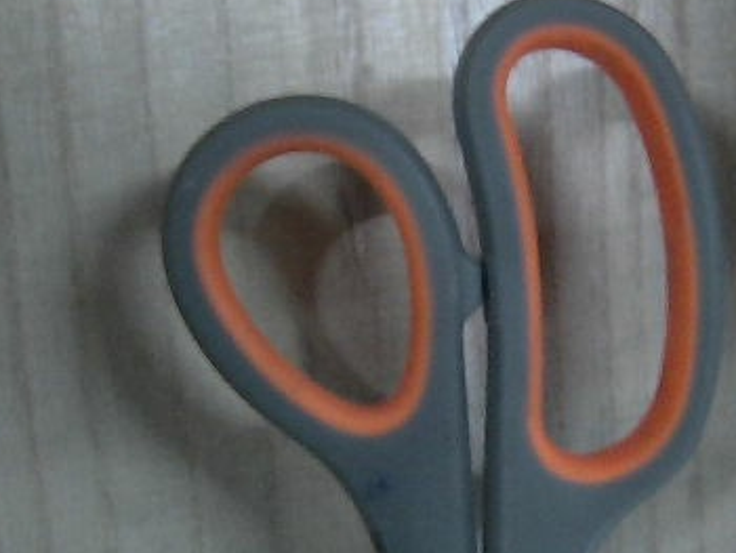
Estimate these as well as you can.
Operator: At which pixel can you see the scissors, and how far away, in centimetres?
Robot: <436, 528>, 13.6 centimeters
